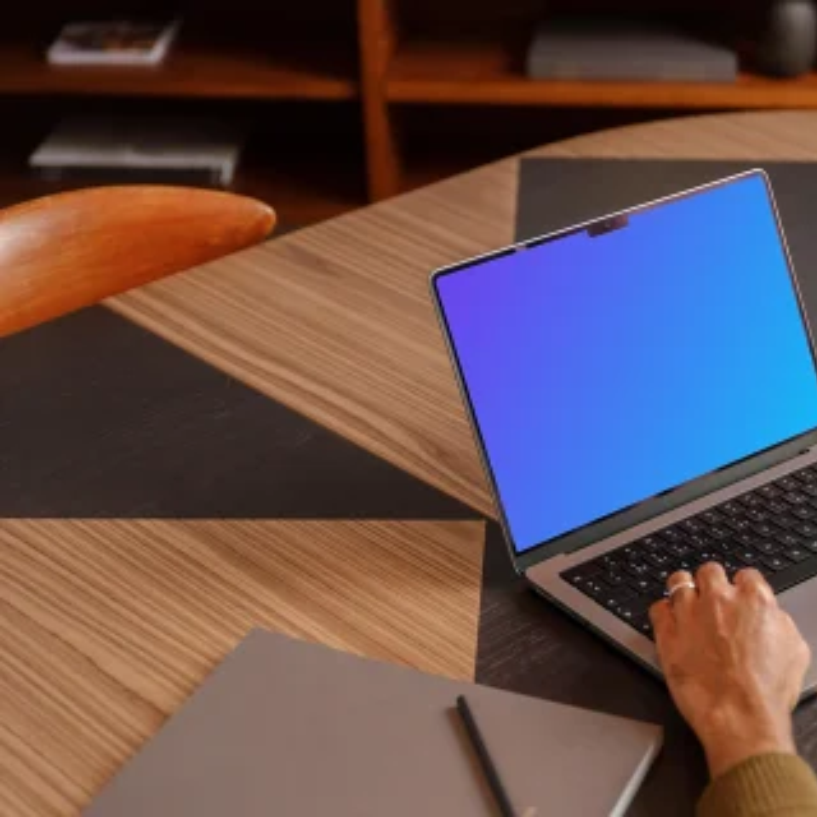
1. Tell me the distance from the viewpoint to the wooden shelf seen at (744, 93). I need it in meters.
Approx. 3.056m.
